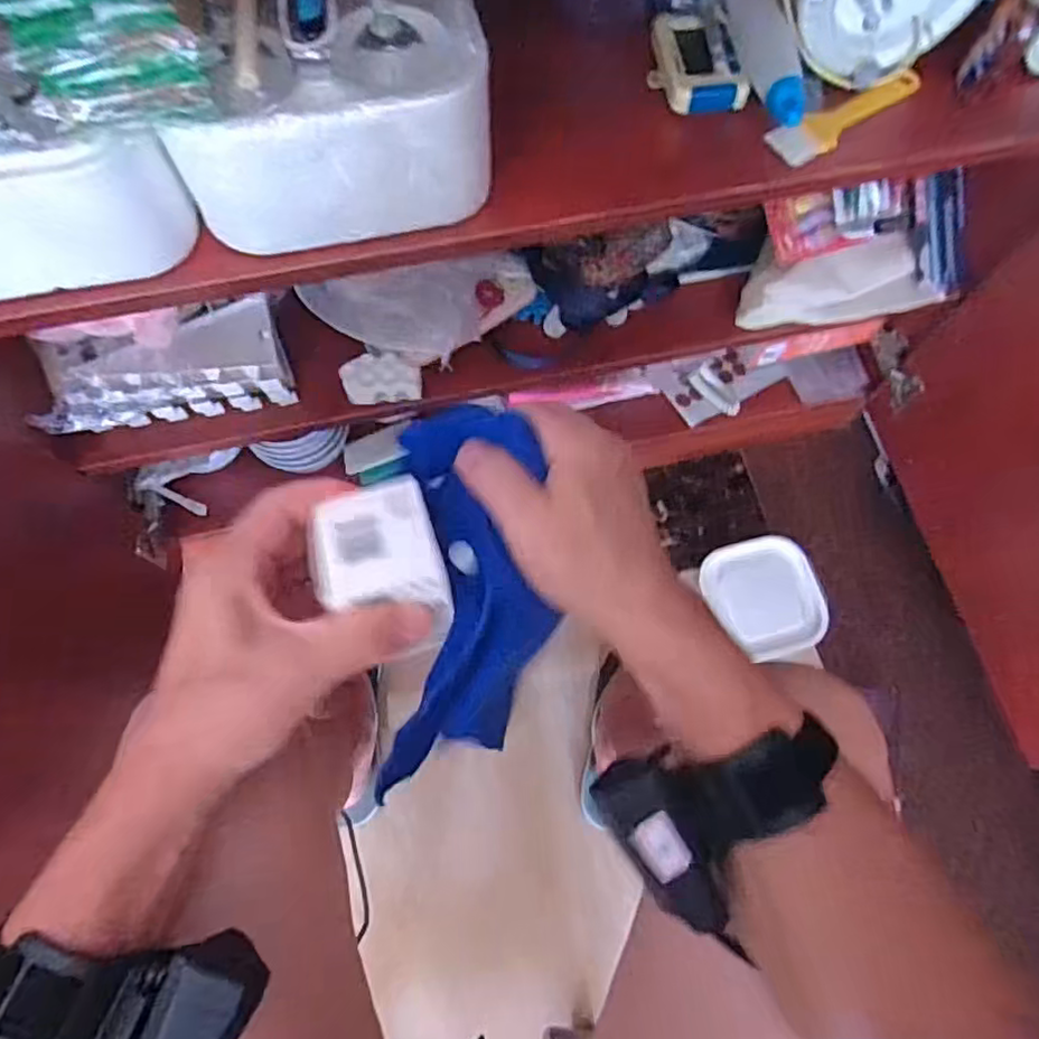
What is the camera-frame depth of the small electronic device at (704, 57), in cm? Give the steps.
Edges: (697, 15), (697, 115)
True size parallel to the image plane: about 7.2 cm
Apparent size = 115 - 15 = 100 px
Focal length: about 710 px
Distance from the camera = focal length * true size / apparent size = 710 * 7.2 / 100 = 51.1 cm
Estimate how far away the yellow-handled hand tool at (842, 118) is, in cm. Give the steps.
Edges: (772, 151), (920, 86)
True size parallel to the image plane: about 11.6 cm
Apparent size = sqrt((920 - 772)^2 + (151 - 86)^2) = 162 px
Distance from the camera = focal length * true size / apparent size = 710 * 11.6 / 162 = 50.8 cm
